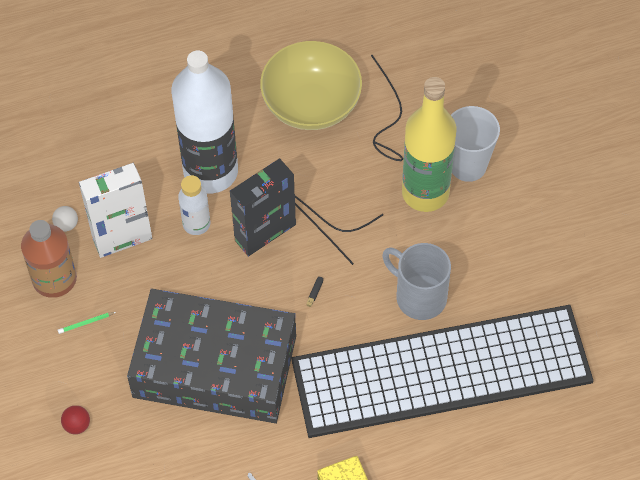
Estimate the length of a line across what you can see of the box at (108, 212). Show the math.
Physical size ≈ 9.0 cm
Edge pixels: (88, 220), (144, 200)
Size in the image = √((144 − 88)² + (220 − 200)²) = 59 px
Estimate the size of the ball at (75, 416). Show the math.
Physical size ≈ 4.2 cm
Edge pixels: (75, 405), (75, 434)
Size in the image = 434 − 405 = 29 px
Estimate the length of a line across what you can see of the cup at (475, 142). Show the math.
Physical size ≈ 12.0 cm
Edge pixels: (475, 106), (476, 179)
Size in the image = √((476 − 475)² + (179 − 106)²) = 73 px
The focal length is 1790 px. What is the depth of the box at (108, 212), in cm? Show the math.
Distance = focal length × physical size ÷ size in the image = 1790 × 9.0 ÷ 59 = 273.1 cm
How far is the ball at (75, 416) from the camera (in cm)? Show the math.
Distance = focal length × physical size ÷ size in the image = 1790 × 4.2 ÷ 29 = 259.2 cm
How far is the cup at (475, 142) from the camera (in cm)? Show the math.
Distance = focal length × physical size ÷ size in the image = 1790 × 12.0 ÷ 73 = 294.2 cm
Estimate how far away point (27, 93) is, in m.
2.934
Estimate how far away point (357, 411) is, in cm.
263.9
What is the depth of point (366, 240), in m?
2.797
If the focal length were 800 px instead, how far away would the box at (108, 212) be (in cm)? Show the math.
Distance = focal length × physical size ÷ size in the image = 800 × 9.0 ÷ 59 = 122.0 cm
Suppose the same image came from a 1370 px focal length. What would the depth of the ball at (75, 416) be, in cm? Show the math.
Distance = focal length × physical size ÷ size in the image = 1370 × 4.2 ÷ 29 = 198.4 cm
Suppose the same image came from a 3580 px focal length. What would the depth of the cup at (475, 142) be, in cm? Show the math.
Distance = focal length × physical size ÷ size in the image = 3580 × 12.0 ÷ 73 = 588.5 cm
